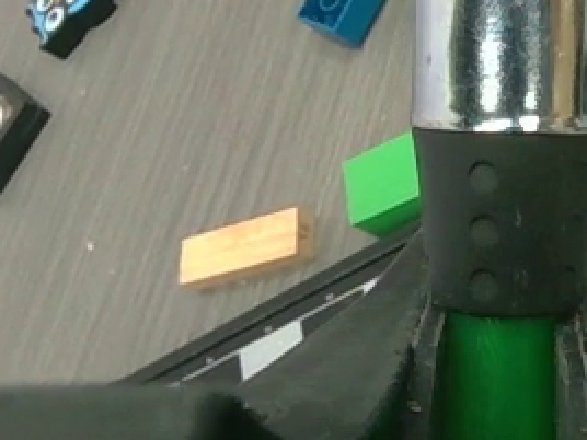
* **which farther the surface at (185, 40) vs the surface at (544, 95):** surface at (185, 40)
* **estimated depth of the surface at (559, 222) (inches):** 3.7
* **the surface at (176, 274) compared to the surface at (430, 272), nearer:** surface at (430, 272)
